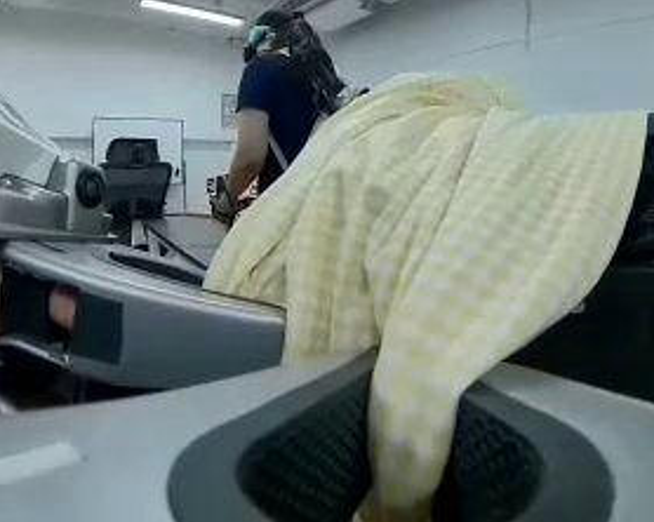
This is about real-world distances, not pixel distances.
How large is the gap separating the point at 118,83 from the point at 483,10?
4464 mm

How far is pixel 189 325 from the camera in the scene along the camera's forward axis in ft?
0.32

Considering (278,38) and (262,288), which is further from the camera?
(278,38)

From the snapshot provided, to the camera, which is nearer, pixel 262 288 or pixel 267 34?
pixel 262 288

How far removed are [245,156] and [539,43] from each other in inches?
105.71

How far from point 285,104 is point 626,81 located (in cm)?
251.2

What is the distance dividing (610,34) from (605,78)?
35.9 cm

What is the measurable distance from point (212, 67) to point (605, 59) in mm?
4955

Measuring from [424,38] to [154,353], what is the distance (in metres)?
3.80

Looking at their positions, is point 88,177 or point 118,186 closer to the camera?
point 88,177

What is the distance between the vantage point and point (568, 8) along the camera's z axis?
1872mm

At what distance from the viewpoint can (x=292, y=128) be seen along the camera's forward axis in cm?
92.3

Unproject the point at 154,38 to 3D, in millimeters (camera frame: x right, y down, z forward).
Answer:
(-2508, -2834, 4149)

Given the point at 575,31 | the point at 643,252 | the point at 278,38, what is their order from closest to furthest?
1. the point at 643,252
2. the point at 278,38
3. the point at 575,31

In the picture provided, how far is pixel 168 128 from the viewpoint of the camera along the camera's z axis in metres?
4.55

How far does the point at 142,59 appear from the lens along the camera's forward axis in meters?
4.15

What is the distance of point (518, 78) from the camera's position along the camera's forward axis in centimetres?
238.1

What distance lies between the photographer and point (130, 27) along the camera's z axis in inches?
155.07

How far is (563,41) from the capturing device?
199.4 centimetres

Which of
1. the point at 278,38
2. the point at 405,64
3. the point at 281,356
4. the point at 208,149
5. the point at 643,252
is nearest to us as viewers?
the point at 281,356

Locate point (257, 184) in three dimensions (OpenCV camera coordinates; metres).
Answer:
(-0.205, -0.215, 1.030)

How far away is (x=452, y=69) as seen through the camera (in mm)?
2848

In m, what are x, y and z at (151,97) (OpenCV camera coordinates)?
(-2.437, -2.041, 4.351)
